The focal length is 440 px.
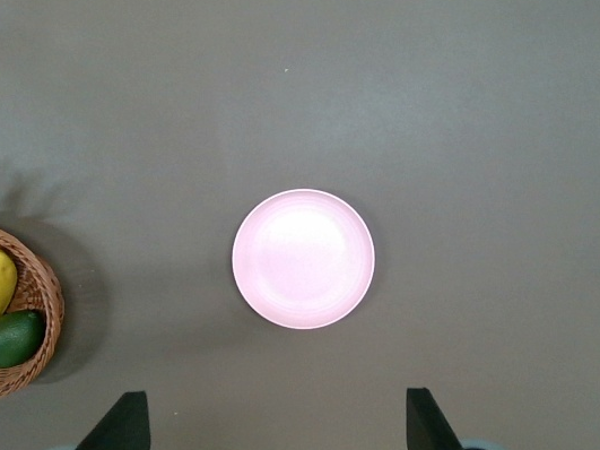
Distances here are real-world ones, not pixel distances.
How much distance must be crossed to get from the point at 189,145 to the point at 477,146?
40.3 centimetres

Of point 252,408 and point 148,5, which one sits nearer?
point 148,5

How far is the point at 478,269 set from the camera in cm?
62.9

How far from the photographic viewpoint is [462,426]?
651 mm

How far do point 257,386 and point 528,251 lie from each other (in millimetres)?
444

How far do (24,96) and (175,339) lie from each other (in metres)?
0.398

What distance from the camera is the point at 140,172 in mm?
616

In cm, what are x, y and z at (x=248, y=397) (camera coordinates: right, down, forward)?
(-7.8, 25.8, 64.7)

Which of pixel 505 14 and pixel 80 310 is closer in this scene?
pixel 505 14

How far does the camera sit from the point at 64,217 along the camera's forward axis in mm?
622

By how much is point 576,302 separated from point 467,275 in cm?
17.2

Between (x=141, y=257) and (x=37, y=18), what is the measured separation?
34.9 cm

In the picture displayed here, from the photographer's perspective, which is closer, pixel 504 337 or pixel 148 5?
pixel 148 5

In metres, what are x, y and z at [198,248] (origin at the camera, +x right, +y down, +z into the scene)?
(-0.145, 0.033, 0.626)

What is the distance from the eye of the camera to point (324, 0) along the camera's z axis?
0.595 m

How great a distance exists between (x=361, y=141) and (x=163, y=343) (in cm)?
40.8

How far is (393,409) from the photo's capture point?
0.649m

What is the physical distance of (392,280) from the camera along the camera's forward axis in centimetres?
63.0

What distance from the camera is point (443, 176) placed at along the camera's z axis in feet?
2.022

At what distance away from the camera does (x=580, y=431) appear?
0.653 metres

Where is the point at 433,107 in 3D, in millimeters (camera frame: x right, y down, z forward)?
(185, -162, 608)
